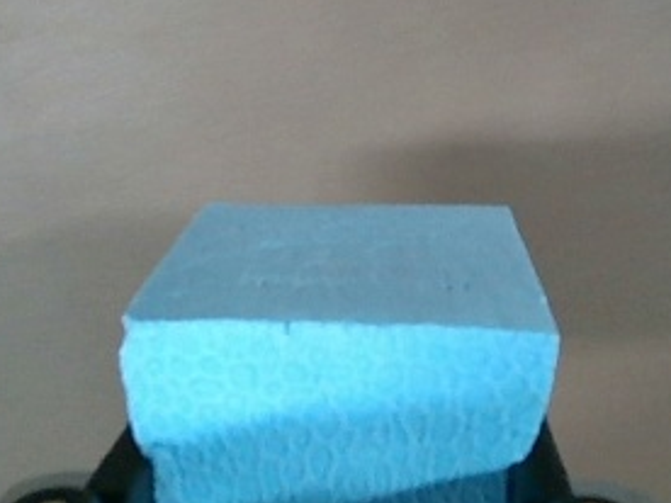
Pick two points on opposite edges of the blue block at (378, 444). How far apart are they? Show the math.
True size ≈ 5.5 cm
Edge pixels: (139, 444), (531, 444)
Size in pixels = 531 - 139 = 392 px
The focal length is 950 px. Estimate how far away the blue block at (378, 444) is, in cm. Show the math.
Depth = focal length × true size / size in pixels = 950 × 5.5 / 392 = 13.3 cm
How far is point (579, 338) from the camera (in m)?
0.266
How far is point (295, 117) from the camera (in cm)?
25.7
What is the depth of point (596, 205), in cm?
26.2
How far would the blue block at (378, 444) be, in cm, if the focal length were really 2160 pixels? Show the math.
Depth = focal length × true size / size in pixels = 2160 × 5.5 / 392 = 30.3 cm
